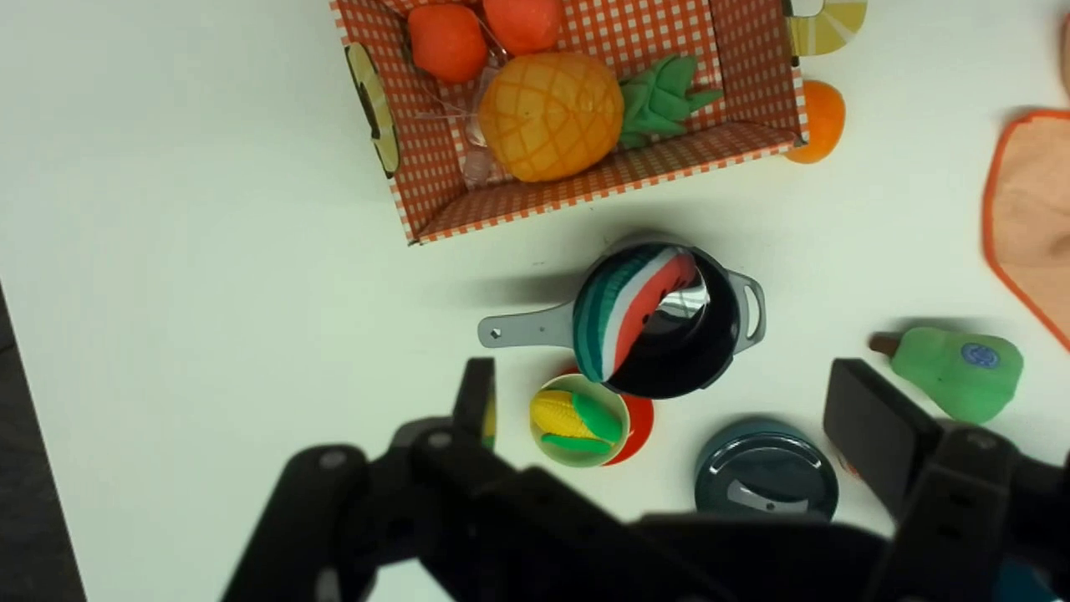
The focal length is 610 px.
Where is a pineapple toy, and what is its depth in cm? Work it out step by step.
Pixel: (558, 111)
Edge pixels: (486, 138), (695, 59)
Size in the image = sqrt((695 - 486)**2 + (138 - 59)**2) = 223 px
Actual size ~ 15.8 cm
Distance from the camera = focal length * actual size / size in the image = 610 * 15.8 / 223 = 43.2 cm
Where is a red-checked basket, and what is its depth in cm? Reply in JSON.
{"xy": [733, 32], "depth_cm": 41.8}
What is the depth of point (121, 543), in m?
0.626
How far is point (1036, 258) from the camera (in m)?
0.459
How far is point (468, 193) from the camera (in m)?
0.483
